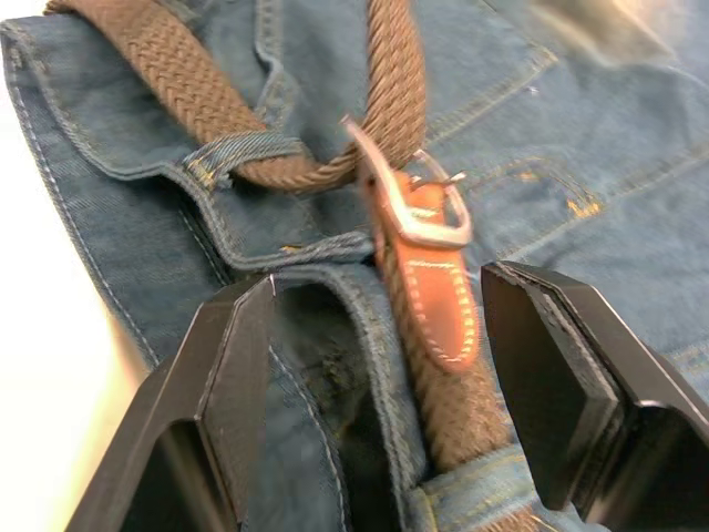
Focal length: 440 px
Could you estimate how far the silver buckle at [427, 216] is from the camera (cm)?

12.5

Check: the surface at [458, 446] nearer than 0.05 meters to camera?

No.

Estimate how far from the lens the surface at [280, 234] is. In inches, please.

6.1

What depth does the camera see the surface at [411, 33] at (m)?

0.144

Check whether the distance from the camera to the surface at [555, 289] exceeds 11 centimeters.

No.

